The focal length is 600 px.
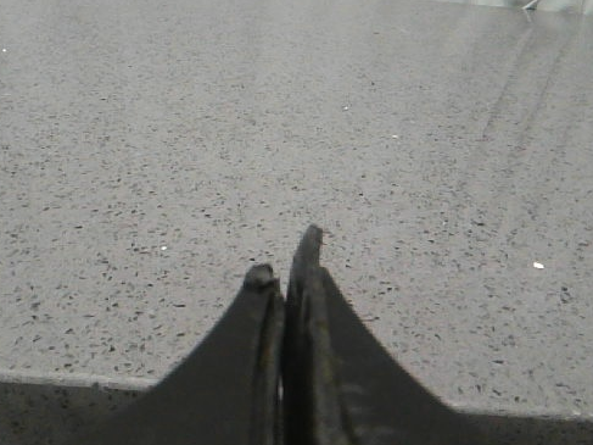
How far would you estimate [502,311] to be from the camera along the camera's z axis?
23.9cm

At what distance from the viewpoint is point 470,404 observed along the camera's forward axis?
0.198m

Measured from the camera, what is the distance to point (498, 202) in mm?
313

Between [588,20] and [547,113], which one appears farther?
[588,20]

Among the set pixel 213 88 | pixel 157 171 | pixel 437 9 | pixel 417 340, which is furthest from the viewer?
pixel 437 9

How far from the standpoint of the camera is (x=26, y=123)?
0.341 meters

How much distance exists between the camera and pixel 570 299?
9.84 inches

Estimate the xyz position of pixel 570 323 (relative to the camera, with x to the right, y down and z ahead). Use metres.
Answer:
(0.106, 0.039, 0.237)

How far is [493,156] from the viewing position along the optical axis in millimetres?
361

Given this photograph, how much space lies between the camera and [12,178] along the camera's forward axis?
288 millimetres

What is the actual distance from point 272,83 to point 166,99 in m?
0.084

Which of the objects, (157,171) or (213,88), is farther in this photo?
(213,88)

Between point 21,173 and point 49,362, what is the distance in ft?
0.431

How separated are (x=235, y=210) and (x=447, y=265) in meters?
0.099

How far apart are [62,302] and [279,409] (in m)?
0.148

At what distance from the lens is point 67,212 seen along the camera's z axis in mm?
269

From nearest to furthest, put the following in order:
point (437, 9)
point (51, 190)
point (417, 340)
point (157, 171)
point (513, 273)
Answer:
point (417, 340), point (513, 273), point (51, 190), point (157, 171), point (437, 9)

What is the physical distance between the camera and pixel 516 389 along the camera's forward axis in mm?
206

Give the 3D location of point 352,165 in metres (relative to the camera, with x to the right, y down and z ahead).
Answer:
(0.032, -0.032, 0.334)

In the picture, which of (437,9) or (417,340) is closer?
(417,340)

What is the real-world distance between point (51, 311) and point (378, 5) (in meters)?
0.591

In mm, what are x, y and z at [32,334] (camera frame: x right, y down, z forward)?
(-89, 37, 205)

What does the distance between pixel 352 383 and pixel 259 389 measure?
12mm
